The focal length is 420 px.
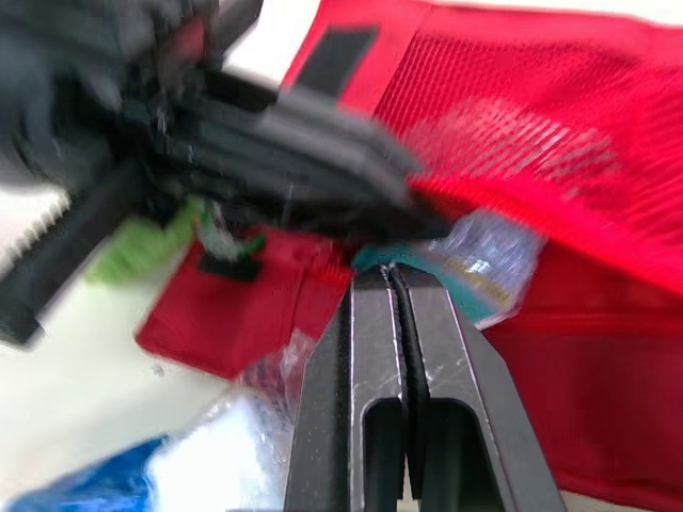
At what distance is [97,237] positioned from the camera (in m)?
0.095

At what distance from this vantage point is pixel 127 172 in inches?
3.85

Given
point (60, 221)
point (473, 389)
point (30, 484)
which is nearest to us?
point (473, 389)

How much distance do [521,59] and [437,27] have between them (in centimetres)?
4.1

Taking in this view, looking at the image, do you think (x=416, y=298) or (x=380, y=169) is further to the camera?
(x=380, y=169)

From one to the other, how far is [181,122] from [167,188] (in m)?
0.021

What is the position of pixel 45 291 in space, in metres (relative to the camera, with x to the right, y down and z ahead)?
(-0.062, 0.008, 0.086)

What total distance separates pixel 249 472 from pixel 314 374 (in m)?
0.053

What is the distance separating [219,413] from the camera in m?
0.109

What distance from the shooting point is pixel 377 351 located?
6.3 centimetres

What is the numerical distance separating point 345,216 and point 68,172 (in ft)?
0.200

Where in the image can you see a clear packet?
(487, 257)

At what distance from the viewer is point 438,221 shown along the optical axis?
103 mm

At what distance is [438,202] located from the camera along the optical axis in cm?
10.3

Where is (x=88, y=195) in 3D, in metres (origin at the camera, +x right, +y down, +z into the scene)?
(-0.056, -0.013, 0.091)

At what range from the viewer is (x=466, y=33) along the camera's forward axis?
0.560 feet

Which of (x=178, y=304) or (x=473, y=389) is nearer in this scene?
(x=473, y=389)

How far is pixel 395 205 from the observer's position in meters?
0.094
